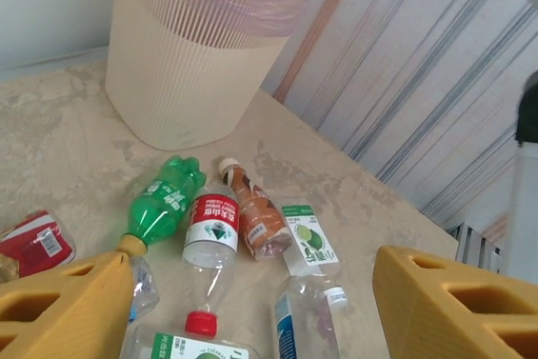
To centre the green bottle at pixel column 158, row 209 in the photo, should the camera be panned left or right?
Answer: left
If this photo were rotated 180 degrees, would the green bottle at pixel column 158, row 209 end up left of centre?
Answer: no
